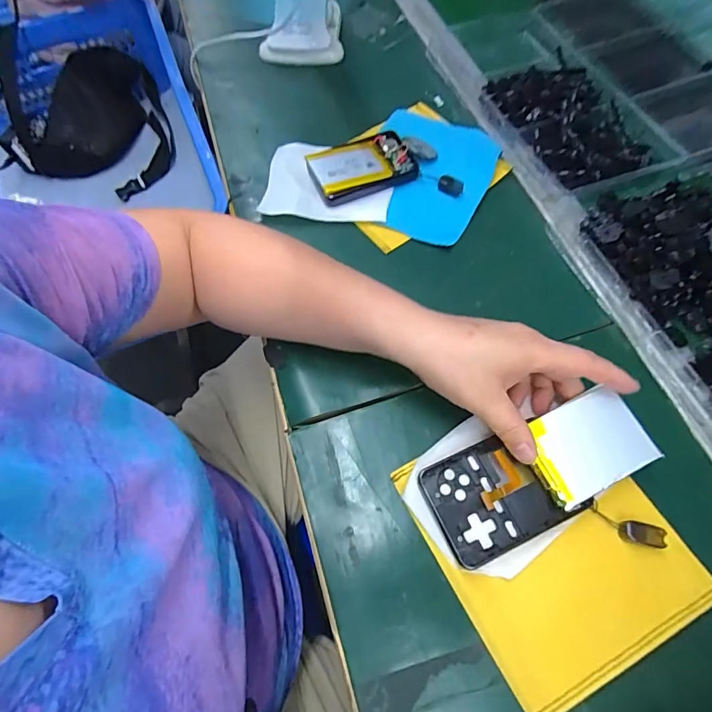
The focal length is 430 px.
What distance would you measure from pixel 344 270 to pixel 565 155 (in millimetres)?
276

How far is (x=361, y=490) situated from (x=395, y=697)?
5.01 inches

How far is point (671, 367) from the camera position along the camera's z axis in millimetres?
345

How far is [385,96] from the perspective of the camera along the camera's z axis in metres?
0.556

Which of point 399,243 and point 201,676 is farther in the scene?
point 399,243

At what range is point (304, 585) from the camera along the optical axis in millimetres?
574

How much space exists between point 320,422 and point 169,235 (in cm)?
19.1

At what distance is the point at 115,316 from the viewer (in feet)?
0.938

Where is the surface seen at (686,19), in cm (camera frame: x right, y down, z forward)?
(43.3, -44.2, 56.0)

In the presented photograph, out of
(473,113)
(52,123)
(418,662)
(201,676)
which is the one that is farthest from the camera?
(52,123)

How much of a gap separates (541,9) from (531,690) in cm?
74.3

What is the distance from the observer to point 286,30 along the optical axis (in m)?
0.546

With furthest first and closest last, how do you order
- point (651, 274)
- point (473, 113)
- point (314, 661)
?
1. point (473, 113)
2. point (314, 661)
3. point (651, 274)

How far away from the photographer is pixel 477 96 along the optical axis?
49.9 centimetres

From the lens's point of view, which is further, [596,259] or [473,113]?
[473,113]

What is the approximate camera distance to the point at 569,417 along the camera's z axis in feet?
1.012

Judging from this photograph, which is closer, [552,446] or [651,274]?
[552,446]

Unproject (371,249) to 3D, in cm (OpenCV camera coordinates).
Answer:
(1.6, -10.6, 42.6)

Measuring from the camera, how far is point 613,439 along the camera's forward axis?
302 millimetres

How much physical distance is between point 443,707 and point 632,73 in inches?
29.51

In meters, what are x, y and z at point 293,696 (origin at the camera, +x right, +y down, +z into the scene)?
(-0.059, 0.322, 0.404)

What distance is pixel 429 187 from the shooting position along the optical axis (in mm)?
447

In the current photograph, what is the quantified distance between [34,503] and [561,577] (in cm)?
31.0
